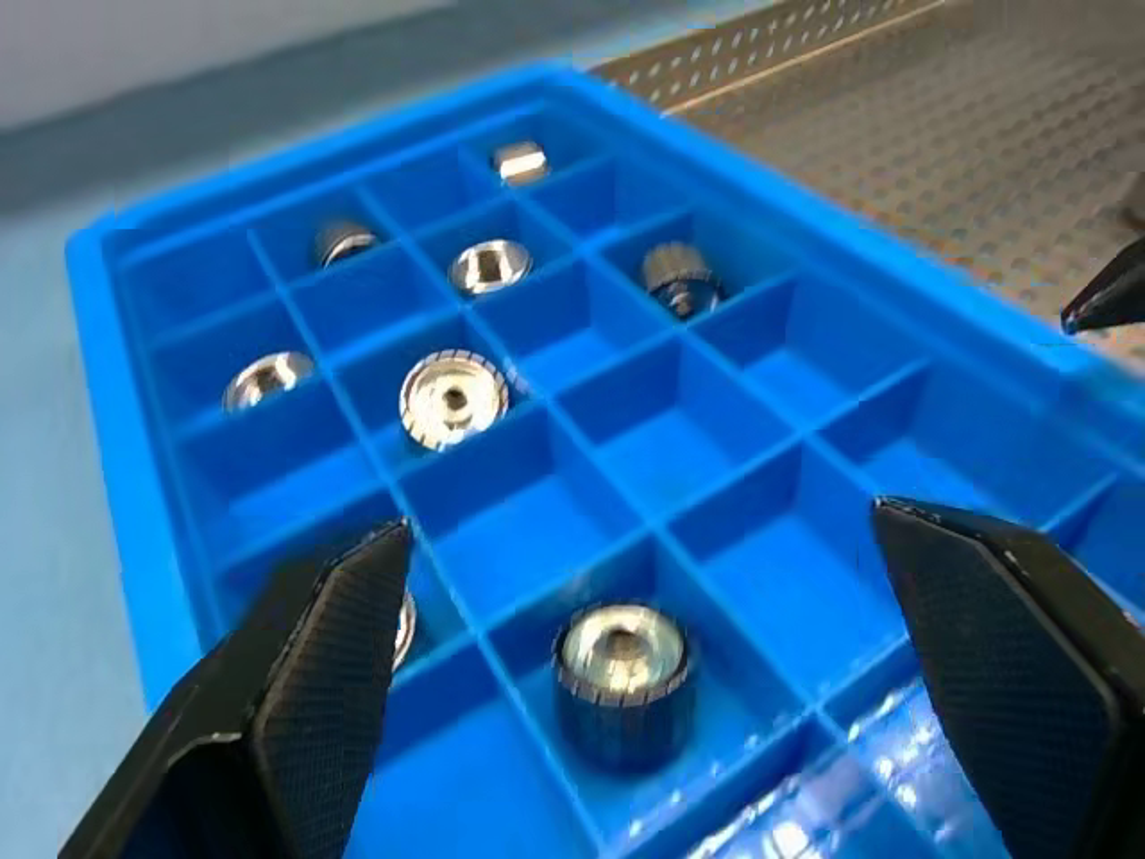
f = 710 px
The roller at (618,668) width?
Approximately 3.3 centimeters
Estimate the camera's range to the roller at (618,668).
Approximately 16.9 centimeters
